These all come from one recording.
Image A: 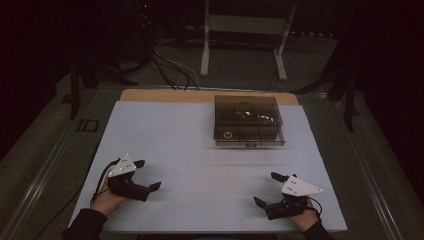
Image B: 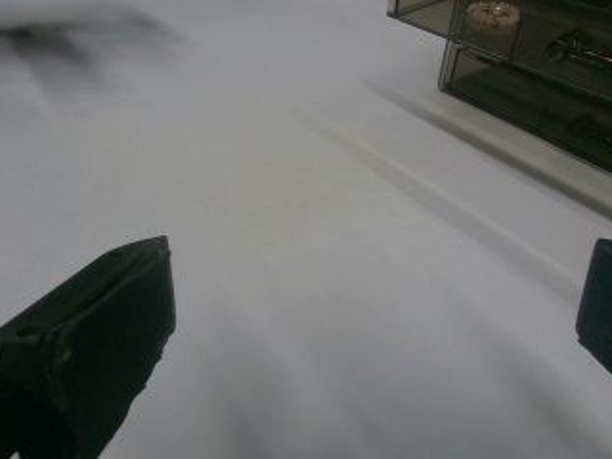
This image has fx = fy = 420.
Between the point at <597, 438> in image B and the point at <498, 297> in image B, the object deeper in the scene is the point at <498, 297> in image B.
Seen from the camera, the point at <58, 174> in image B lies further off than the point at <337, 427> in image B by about 10 cm.
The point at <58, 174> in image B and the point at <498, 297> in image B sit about 24 cm from each other.
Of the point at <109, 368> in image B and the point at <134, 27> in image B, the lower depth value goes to the point at <109, 368> in image B.
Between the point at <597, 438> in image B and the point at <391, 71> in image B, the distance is 28 cm.
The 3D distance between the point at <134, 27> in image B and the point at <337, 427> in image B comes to 40 cm.
